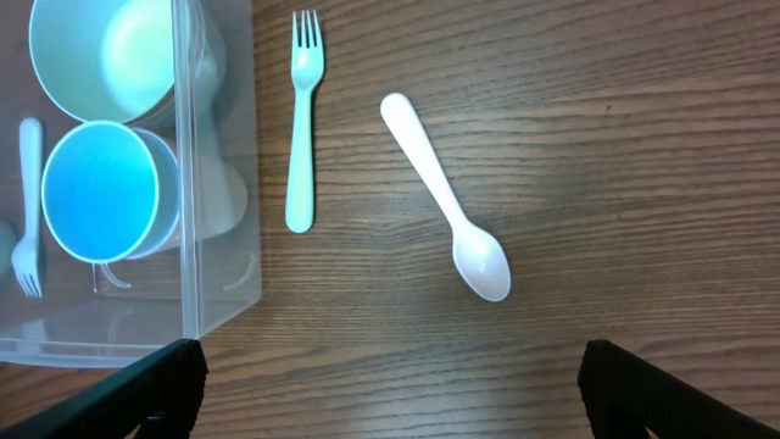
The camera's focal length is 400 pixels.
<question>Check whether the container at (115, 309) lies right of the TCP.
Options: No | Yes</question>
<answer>No</answer>
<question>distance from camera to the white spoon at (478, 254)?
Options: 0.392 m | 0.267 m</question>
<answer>0.267 m</answer>
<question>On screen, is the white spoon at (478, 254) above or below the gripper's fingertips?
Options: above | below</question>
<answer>above</answer>
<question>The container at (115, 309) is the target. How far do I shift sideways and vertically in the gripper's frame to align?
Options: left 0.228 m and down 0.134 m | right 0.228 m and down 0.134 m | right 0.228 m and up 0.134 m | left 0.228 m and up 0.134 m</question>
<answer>left 0.228 m and down 0.134 m</answer>
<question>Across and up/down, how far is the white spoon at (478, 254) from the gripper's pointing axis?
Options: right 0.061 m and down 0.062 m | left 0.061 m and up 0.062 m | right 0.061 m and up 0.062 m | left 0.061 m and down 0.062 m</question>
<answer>right 0.061 m and down 0.062 m</answer>
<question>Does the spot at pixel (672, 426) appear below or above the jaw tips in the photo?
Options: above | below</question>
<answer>below</answer>
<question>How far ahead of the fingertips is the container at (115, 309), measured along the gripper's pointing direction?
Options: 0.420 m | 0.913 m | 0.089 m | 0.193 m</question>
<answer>0.193 m</answer>
